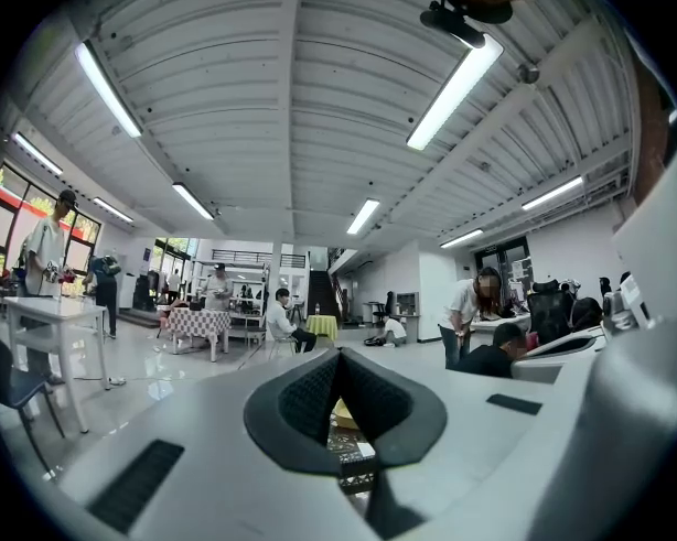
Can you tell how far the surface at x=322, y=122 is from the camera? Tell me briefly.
The surface at x=322, y=122 lies at roughly 1.43 metres from the camera.
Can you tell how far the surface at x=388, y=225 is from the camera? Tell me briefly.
The surface at x=388, y=225 lies at roughly 3.39 metres from the camera.
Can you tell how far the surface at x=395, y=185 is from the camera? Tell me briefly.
The surface at x=395, y=185 lies at roughly 2.41 metres from the camera.
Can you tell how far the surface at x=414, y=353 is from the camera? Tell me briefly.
The surface at x=414, y=353 lies at roughly 2.89 metres from the camera.
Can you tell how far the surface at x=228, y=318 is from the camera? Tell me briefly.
The surface at x=228, y=318 lies at roughly 2.57 metres from the camera.
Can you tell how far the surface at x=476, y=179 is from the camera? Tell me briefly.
The surface at x=476, y=179 lies at roughly 1.96 metres from the camera.
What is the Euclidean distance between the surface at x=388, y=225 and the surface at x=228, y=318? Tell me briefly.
A string stretched from the surface at x=388, y=225 to the surface at x=228, y=318 would measure 3.62 metres.
